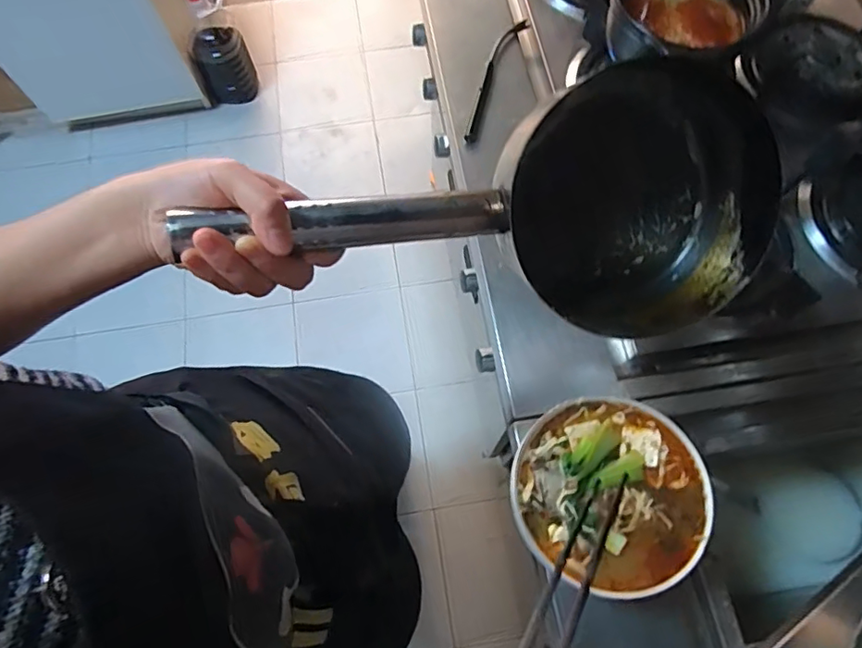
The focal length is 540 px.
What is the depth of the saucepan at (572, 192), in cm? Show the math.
Edges: (299, 251), (722, 71)
Actual size ≈ 32.0 cm
Apparent size = √((722 - 299)² + (251 - 71)²) = 460 px
Distance from the camera = focal length · actual size / apparent size = 540 · 32.0 / 460 = 37.6 cm
